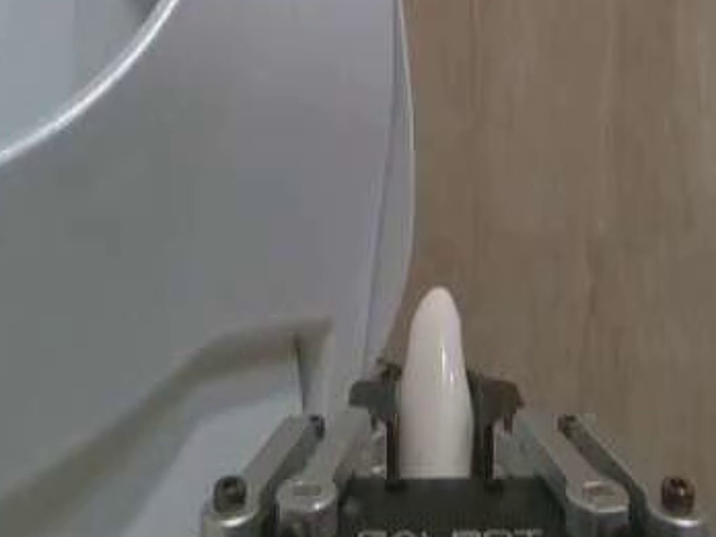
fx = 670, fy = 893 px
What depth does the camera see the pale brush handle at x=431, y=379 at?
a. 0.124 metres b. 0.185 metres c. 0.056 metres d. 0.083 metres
b
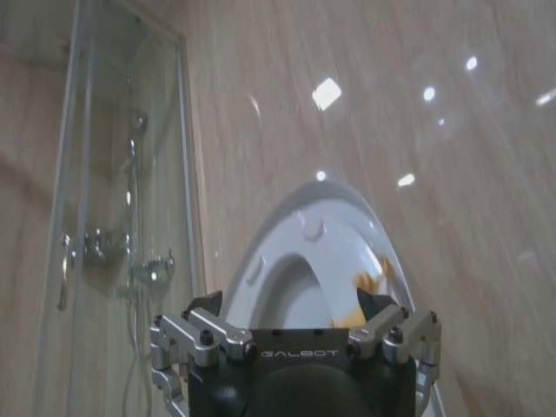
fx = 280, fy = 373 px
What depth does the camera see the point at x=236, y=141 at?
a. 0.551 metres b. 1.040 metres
b
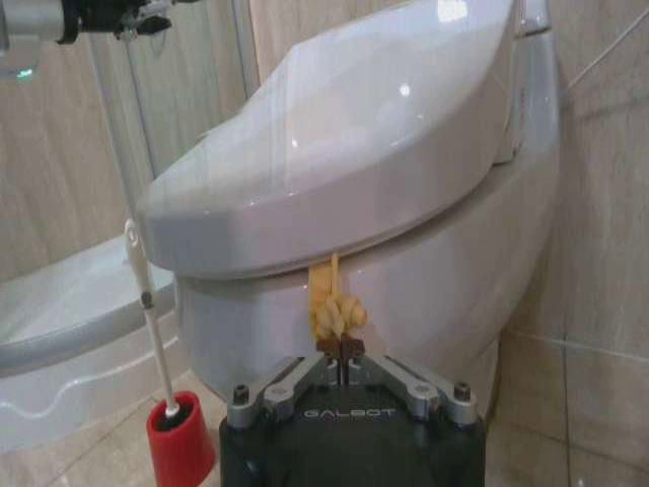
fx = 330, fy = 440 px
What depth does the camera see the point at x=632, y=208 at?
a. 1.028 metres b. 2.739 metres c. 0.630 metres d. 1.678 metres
c
